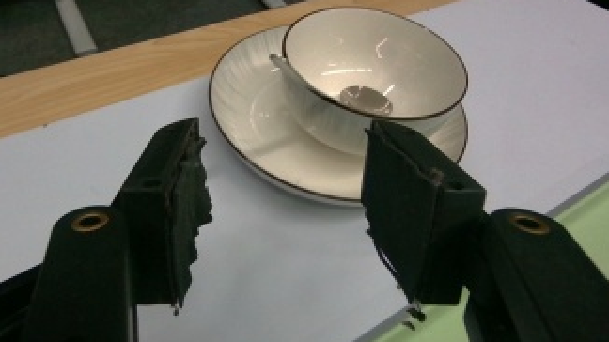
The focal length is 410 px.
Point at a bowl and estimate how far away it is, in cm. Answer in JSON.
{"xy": [371, 68], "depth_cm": 29.9}
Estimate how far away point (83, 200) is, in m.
0.257
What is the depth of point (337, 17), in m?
0.289
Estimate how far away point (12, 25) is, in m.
1.483
